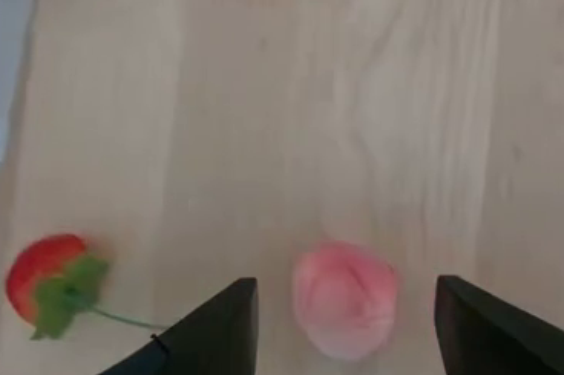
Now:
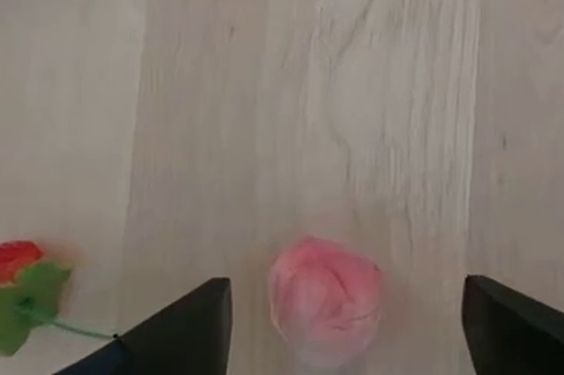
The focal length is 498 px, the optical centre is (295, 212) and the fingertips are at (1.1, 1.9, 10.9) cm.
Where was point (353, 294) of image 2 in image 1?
[371, 294]
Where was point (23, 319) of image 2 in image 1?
[68, 306]
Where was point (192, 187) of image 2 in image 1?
[223, 187]
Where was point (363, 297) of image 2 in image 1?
[381, 297]
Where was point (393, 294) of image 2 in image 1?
[407, 294]
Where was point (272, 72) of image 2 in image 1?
[300, 83]
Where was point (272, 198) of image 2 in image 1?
[297, 199]
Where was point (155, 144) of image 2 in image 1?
[189, 147]
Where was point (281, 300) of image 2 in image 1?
[305, 299]
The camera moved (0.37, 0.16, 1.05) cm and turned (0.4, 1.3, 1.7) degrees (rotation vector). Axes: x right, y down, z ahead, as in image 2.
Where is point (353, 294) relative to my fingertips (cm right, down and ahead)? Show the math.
Same point in image 1: (371, 294)
Lens distortion: small
Without the rotation = (371, 294) rotated by (-0.4, -1.3, -1.7) degrees = (362, 295)
Parallax in x = 362 - 353 = 9 px, too small to triangulate
Depth ~ 11.3 cm
Right of the camera = (x - centre x) * depth / focal length = (353 - 295) * 11.3 / 498 = 1.3 cm
Down from the camera = (y - centre y) * depth / focal length = (294 - 212) * 11.3 / 498 = 1.9 cm
Offset = (right, down, depth) - fingertips = (1.3, 1.9, 11.3) - (1.1, 1.9, 10.9) = (0.2, 0.0, 0.4) cm
Would closing now pinch that exact spot? yes
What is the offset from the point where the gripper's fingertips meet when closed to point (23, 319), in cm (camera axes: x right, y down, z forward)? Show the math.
Same point in image 1: (68, 306)
Lens distortion: small
Without the rotation = (68, 306) rotated by (-0.4, -1.3, -1.7) degrees = (57, 318)
Parallax in x = 57 - 23 = 34 px
Pixels from centre = 57 - 295 = -238 px
Depth = (focal length * move right - pixels from centre * move ahead) / parallax = (498 * 0.37 - (-238) * 1.05) / 34 = (184.26 - (-249.9)) / 34 = 434.16 / 34 = 12.8 cm
Right of the camera = (x - centre x) * depth / focal length = (23 - 295) * 12.8 / 498 = -7.0 cm
Down from the camera = (y - centre y) * depth / focal length = (319 - 212) * 12.8 / 498 = 2.8 cm
Offset = (right, down, depth) - fingertips = (-7.0, 2.8, 12.8) - (1.1, 1.9, 10.9) = (-8.1, 0.9, 1.9) cm
Would closing now pinch that exact spot? no
